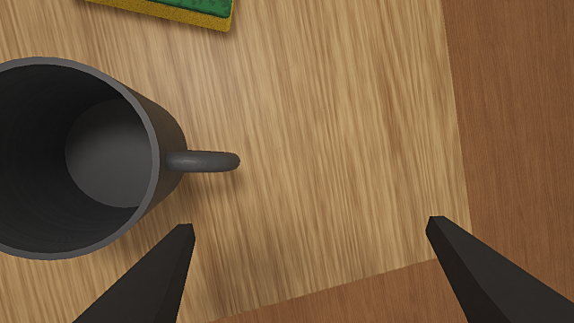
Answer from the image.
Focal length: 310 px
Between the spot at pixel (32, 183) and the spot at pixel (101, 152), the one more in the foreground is the spot at pixel (32, 183).
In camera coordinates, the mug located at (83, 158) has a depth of 21.6 cm.
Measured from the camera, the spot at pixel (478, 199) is 101.2 cm away.
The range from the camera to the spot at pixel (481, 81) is 99.0 cm.
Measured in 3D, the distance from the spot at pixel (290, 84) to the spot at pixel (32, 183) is 17.6 cm.
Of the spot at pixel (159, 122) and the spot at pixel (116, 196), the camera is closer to the spot at pixel (159, 122).
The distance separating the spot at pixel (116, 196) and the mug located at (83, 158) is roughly 3.4 cm.
